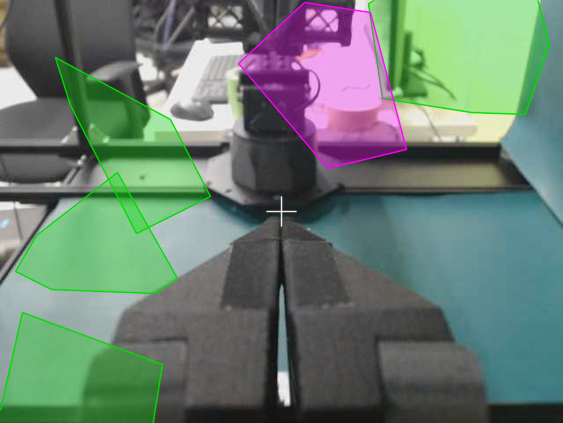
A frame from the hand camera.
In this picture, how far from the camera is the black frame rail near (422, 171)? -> 23.9 in
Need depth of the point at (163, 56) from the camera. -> 115.7 in
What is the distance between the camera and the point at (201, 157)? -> 26.5 in
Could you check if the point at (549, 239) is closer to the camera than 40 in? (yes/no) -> Yes
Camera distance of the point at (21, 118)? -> 60.1 in
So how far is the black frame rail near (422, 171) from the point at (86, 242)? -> 13.6 in
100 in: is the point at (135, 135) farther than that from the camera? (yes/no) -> No
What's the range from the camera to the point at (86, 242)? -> 19.4 in
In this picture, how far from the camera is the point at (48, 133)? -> 56.1 in
